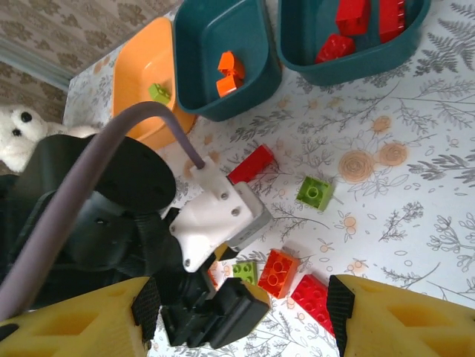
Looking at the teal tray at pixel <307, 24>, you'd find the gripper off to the left in this shot.
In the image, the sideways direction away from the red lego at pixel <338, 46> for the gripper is left.
